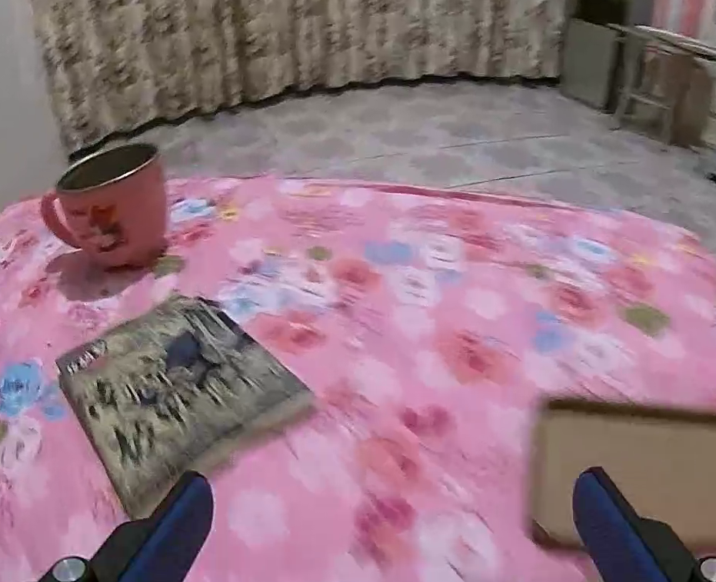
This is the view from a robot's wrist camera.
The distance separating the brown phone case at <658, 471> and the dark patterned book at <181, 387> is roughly nine inches.
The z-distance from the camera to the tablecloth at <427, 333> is ten inches.
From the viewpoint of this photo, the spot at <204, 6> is seventy inches away.
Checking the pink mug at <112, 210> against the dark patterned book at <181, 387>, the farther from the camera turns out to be the pink mug.
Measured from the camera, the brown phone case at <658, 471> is seven inches away.
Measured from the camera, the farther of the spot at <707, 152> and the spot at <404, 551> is the spot at <707, 152>.
